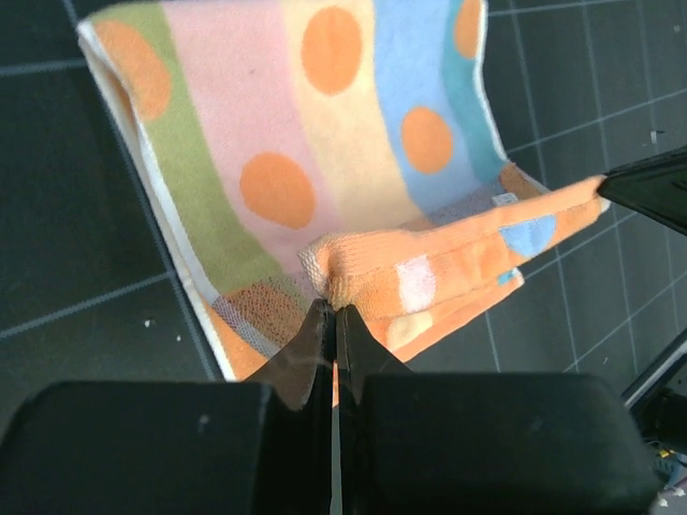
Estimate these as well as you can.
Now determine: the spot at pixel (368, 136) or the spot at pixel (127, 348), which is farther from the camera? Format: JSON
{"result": "spot at pixel (368, 136)"}
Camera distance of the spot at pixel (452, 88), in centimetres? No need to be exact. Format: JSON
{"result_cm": 30}
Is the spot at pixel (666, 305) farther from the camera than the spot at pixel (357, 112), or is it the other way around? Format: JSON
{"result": "spot at pixel (666, 305)"}
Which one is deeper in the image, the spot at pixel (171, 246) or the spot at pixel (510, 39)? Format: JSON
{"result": "spot at pixel (510, 39)"}
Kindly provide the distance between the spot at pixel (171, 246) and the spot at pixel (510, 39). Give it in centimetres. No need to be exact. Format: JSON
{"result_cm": 31}
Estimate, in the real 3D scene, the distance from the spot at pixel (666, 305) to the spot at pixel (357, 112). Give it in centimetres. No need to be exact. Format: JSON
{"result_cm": 47}
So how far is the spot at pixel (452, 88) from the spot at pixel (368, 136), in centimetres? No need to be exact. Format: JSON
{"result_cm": 8}
